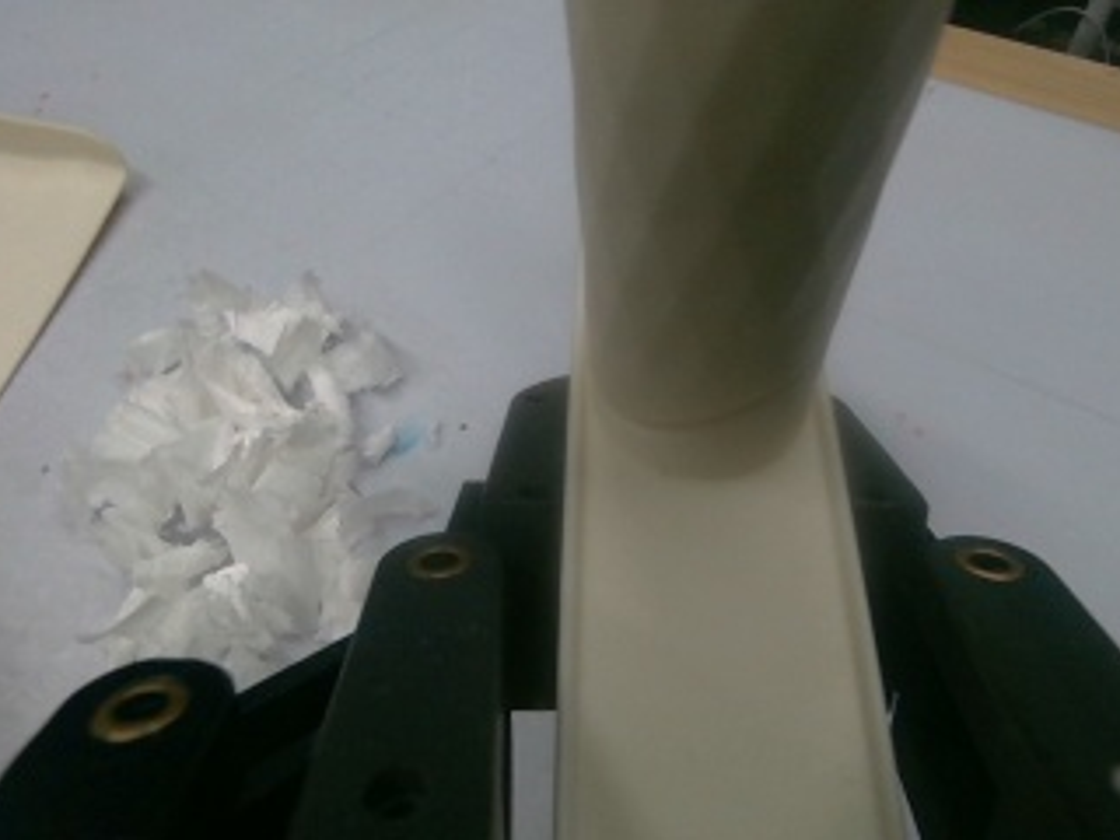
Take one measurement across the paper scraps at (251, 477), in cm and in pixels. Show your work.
Actual span: about 7.6 cm
Endpoints: (76, 456), (354, 490)
Span in the image = sqrt((354 - 76)^2 + (490 - 456)^2) = 280 px
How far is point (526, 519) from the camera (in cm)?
8.2
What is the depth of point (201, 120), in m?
0.322
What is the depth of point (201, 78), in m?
0.344
